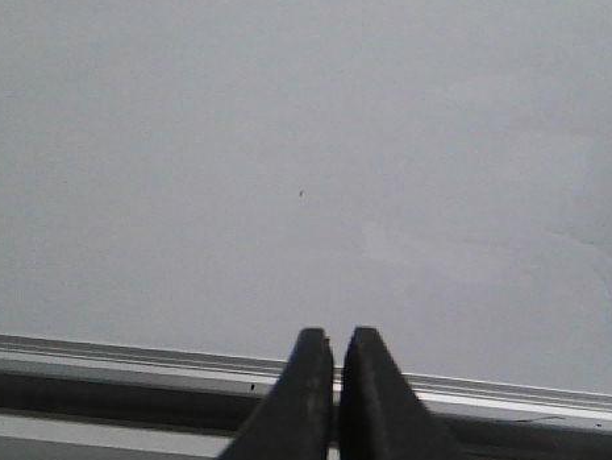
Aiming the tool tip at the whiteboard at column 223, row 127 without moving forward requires 1.8 inches to the left and 0.1 inches up.
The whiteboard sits 10.4 inches from the camera.
